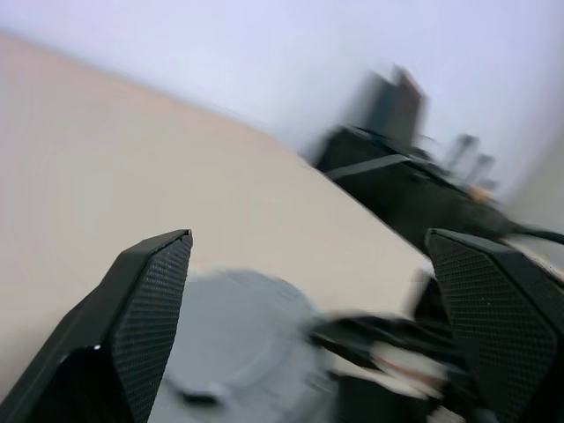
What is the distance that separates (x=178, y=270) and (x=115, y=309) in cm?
3.2

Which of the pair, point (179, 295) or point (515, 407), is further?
point (179, 295)

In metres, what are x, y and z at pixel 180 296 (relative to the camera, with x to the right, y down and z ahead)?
(-0.027, 0.024, 0.094)

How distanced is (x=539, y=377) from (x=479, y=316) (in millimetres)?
18

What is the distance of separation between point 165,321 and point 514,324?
0.074 meters

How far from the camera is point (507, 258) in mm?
74

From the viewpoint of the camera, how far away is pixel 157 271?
0.076 meters

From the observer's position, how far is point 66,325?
6.0 cm

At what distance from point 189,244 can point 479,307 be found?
7.8 centimetres

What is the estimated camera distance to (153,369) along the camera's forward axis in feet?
0.240

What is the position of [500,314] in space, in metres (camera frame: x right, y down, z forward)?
(0.046, 0.022, 0.071)

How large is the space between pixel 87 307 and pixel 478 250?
3.27 inches

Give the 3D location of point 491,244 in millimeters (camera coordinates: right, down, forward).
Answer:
(52, 8, 84)

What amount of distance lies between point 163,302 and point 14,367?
4.65 inches

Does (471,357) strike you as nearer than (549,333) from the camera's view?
No

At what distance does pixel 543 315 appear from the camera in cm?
6.0

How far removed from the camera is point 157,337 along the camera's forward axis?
0.075 m

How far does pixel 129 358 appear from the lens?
62mm

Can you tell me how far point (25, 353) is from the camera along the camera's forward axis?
0.503 feet

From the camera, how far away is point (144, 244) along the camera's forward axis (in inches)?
3.30
